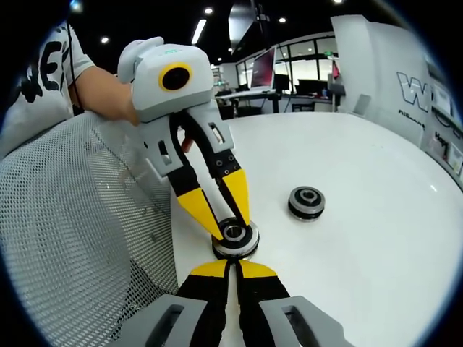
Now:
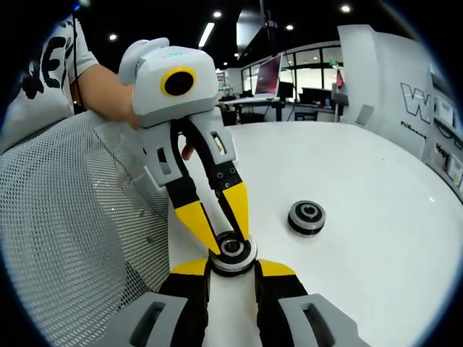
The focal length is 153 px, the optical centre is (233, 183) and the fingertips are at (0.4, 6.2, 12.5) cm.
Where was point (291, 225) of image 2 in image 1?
[291, 210]
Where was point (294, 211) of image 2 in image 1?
[294, 196]
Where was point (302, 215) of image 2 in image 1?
[301, 199]
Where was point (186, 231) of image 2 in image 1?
[188, 218]
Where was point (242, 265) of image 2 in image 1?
[244, 249]
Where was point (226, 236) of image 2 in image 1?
[228, 222]
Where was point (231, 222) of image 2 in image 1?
[232, 208]
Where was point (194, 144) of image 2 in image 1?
[193, 136]
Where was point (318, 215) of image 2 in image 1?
[317, 199]
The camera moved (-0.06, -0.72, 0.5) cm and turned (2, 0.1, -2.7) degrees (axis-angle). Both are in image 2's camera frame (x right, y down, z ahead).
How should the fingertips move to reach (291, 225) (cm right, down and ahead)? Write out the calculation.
In image 1: (291, 210)
Lens distortion: small
Corrected for the turn = (291, 210) rotated by (-2, -0.1, 2.7) degrees = (290, 218)
Shift in y = 218 - 225 = -7 px, too small to triangulate
Depth by eye ≈ 15.1 cm
Right of the camera ≈ 6.2 cm
Down from the camera ≈ 4.5 cm
From the fingertips = (right, down, depth) - fingertips = (6.2, 4.5, 15.1) - (0.4, 6.2, 12.5) = (5.8, -1.7, 2.6) cm
Is that point where the fingertips would close? no
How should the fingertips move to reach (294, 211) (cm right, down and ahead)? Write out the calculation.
In image 1: (294, 196)
Lens distortion: small
Corrected for the turn = (294, 196) rotated by (-2, -0.1, 2.7) degrees = (293, 204)
Shift in y = 204 - 211 = -7 px, too small to triangulate
Depth by eye ≈ 15.2 cm
Right of the camera ≈ 6.6 cm
Down from the camera ≈ 3.0 cm
From the fingertips = (right, down, depth) - fingertips = (6.6, 3.0, 15.2) - (0.4, 6.2, 12.5) = (6.2, -3.2, 2.7) cm
Is that point where the fingertips would close? no
